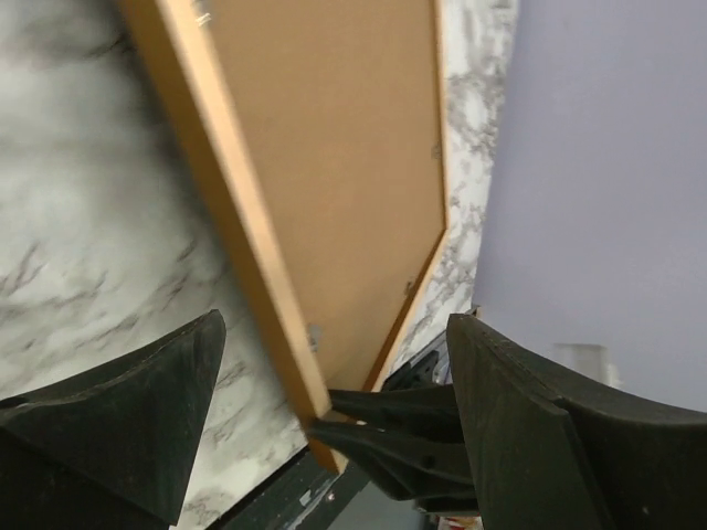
The spot at column 20, row 303 nearer to the lens than the spot at column 241, row 395? Answer: Yes.
For the spot at column 510, row 169 and the spot at column 46, row 324, whose distance to the camera is larger? Answer: The spot at column 510, row 169.
Estimate depth: the spot at column 410, row 353. I need it in centimetres. Answer: About 58.0 cm.
Of the spot at column 308, row 487 and the spot at column 487, row 165, which has the smaller depth? Answer: The spot at column 308, row 487.
